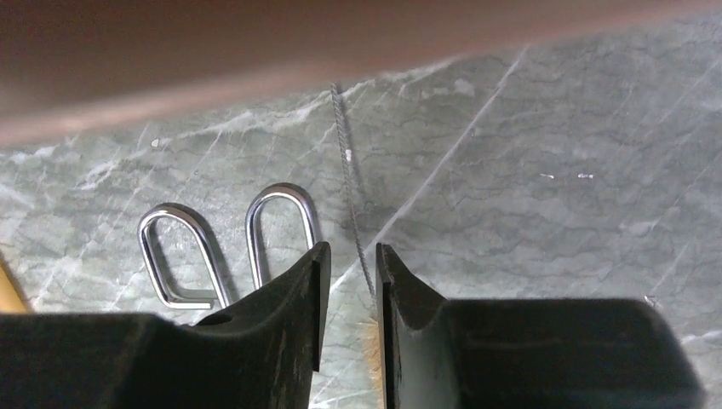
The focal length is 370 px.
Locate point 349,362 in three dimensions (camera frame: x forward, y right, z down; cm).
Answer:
(18.6, -0.9, 8.0)

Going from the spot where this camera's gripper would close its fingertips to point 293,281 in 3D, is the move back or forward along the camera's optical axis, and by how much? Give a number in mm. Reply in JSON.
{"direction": "back", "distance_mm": 50}

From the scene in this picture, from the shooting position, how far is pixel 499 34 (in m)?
0.14

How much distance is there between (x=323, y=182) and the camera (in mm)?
157

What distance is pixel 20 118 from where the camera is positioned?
0.478 ft

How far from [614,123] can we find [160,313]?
22.0 cm

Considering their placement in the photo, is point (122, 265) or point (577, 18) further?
point (122, 265)

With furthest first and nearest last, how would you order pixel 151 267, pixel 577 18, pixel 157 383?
1. pixel 151 267
2. pixel 577 18
3. pixel 157 383

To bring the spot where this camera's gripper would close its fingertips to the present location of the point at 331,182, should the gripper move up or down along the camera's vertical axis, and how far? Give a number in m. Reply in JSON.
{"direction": "up", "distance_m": 0.027}

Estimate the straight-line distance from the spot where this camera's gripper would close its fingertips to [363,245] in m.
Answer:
0.02

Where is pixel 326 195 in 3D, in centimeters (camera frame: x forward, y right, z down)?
(15.9, -1.8, -0.3)

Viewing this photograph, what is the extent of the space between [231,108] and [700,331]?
0.25 metres

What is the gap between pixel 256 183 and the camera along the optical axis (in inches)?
6.18

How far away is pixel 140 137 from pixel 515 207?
16.1 centimetres

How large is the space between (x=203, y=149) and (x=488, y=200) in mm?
123

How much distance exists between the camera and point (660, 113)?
15.2 centimetres

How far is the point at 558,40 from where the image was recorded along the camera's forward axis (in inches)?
5.61

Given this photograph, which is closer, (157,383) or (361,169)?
(157,383)

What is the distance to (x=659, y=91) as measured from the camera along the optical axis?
0.15m

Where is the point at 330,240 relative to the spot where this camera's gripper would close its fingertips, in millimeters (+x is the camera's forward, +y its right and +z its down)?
(16, -11, -2)

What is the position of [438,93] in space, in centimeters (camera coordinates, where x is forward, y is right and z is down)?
(14.8, 2.8, -4.4)

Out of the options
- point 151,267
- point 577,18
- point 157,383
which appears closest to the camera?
point 157,383

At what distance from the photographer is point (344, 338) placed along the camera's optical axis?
0.18 m

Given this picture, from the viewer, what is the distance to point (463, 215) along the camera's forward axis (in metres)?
0.16

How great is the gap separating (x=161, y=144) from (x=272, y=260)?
2.65 inches

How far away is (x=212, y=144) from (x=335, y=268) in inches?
2.96

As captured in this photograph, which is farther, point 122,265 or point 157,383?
point 122,265
